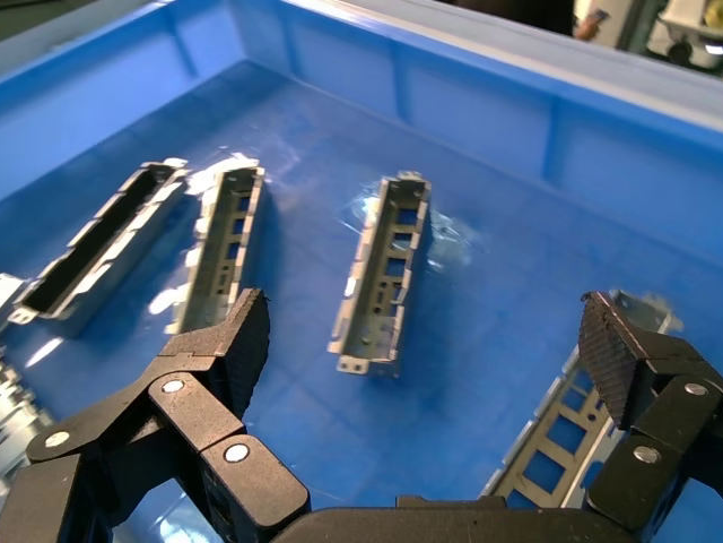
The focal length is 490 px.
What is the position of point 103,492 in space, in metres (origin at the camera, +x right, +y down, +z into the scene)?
(-0.047, 0.040, 0.092)

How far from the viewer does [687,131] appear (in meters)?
0.22

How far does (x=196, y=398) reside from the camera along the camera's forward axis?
0.321 ft

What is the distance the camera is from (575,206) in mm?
288

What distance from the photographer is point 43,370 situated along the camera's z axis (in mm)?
270

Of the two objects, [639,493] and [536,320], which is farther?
[536,320]

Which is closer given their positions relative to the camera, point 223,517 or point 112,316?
point 223,517

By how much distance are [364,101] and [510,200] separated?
5.52 inches

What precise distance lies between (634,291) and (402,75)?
0.647 feet

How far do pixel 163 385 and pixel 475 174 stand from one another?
0.844ft

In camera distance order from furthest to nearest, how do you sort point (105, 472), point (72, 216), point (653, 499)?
point (72, 216) > point (105, 472) > point (653, 499)

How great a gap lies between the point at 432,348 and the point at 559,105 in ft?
0.48

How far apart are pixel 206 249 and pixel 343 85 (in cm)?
17.4

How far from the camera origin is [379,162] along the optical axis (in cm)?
33.8

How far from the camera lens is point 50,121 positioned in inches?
14.54

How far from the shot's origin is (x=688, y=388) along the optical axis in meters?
0.09

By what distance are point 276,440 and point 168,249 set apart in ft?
0.48

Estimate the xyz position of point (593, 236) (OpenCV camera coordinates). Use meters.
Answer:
(0.134, -0.020, 0.273)

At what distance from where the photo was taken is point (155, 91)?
405mm

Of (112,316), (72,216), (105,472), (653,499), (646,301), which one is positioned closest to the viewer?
(653,499)

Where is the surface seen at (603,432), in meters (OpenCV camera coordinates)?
(0.105, 0.070, 0.205)

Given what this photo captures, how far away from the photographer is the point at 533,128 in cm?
28.0

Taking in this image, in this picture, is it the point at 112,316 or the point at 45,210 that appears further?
the point at 45,210
